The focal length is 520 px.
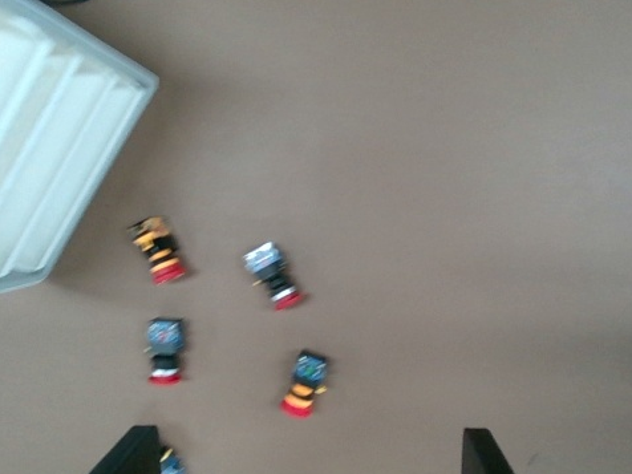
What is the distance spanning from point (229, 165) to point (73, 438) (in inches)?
15.98

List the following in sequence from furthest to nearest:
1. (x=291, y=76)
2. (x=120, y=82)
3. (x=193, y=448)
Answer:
(x=193, y=448) → (x=291, y=76) → (x=120, y=82)

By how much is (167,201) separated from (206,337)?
0.17 m

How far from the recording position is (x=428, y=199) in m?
0.61

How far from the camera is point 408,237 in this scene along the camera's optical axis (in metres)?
0.61

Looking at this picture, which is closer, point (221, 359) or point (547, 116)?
point (547, 116)

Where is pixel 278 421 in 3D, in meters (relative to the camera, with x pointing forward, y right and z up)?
(0.639, -0.047, -0.232)

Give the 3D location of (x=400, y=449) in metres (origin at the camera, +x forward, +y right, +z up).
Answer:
(0.628, 0.106, -0.267)

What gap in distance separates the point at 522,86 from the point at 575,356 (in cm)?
32.9

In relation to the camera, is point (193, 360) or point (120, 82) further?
point (193, 360)

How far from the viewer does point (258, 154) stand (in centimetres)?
61.9

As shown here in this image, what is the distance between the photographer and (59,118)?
1.670 feet

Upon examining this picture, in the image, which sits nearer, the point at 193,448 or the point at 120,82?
the point at 120,82

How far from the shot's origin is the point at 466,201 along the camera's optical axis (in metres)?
0.60

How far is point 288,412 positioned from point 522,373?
11.38 inches

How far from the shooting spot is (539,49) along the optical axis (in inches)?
23.07

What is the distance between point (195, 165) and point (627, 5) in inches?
20.83

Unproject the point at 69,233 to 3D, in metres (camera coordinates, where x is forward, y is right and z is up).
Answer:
(0.642, -0.300, 0.004)

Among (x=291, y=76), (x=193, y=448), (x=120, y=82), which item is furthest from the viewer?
(x=193, y=448)

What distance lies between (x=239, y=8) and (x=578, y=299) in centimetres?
52.7

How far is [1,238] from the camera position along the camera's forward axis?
1.761 feet

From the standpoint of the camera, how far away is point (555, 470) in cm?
61.4

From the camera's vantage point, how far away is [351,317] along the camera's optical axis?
2.043ft
